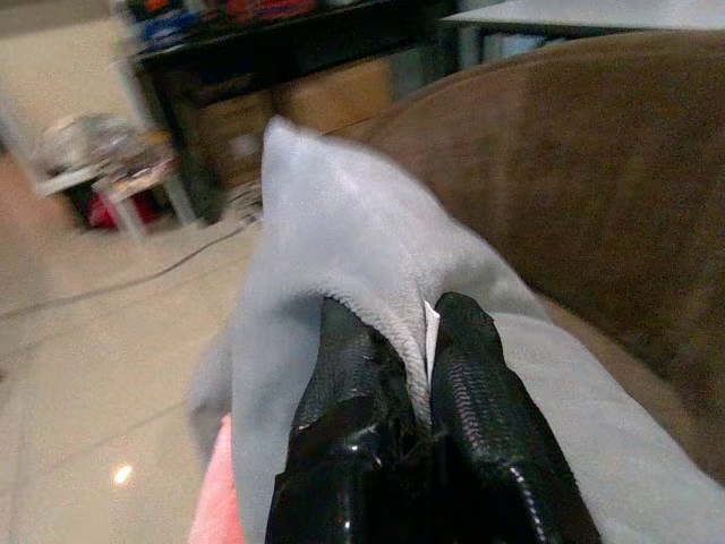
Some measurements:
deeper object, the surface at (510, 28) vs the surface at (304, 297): surface at (510, 28)
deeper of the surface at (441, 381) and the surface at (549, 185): surface at (549, 185)
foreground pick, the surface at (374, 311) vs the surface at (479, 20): surface at (374, 311)
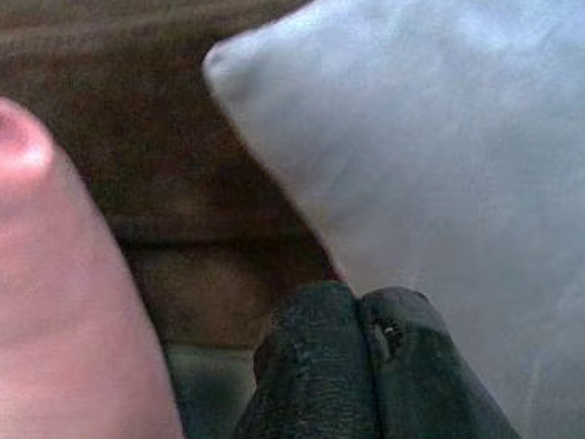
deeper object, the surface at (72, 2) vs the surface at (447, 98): surface at (72, 2)
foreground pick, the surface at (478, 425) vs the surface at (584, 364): surface at (478, 425)
